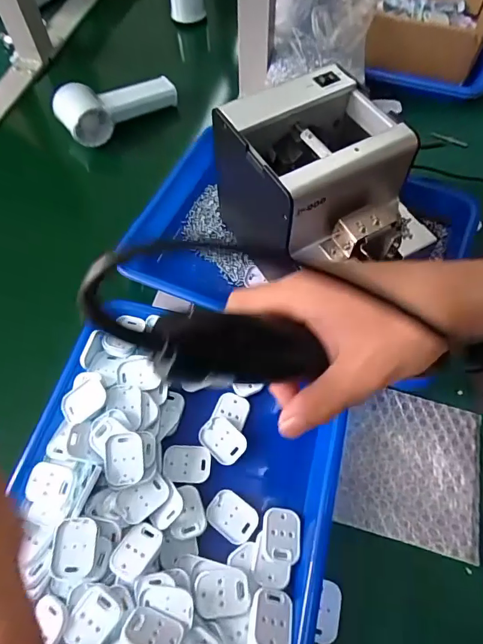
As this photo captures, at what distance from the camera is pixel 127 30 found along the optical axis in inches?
31.10

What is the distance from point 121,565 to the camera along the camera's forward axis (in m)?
0.314

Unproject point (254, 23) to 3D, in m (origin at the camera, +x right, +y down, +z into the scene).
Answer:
(0.015, -0.342, 0.498)

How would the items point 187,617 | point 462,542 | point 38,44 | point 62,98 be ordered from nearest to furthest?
point 187,617 → point 462,542 → point 62,98 → point 38,44

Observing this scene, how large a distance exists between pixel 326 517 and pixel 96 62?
0.836 m

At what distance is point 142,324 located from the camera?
0.417 meters

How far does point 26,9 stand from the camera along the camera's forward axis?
22.81 inches

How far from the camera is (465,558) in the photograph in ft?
1.095

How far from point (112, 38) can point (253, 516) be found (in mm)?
825

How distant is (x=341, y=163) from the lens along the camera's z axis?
1.099 ft

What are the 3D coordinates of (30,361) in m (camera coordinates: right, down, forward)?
(-0.371, 0.069, 0.765)

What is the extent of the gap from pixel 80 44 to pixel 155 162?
321 millimetres

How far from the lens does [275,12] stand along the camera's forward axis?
0.530 metres

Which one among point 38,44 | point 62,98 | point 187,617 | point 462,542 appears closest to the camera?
point 187,617

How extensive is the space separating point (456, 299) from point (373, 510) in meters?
0.217

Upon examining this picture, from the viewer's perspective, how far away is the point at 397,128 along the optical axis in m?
0.350

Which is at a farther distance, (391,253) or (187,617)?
(391,253)

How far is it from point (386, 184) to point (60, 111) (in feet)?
1.327

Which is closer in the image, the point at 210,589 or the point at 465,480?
the point at 210,589

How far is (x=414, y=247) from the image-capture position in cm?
37.8

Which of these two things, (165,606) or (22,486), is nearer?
(165,606)

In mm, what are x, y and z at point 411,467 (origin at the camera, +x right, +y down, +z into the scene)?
(147, 125, 375)

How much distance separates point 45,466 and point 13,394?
0.494m
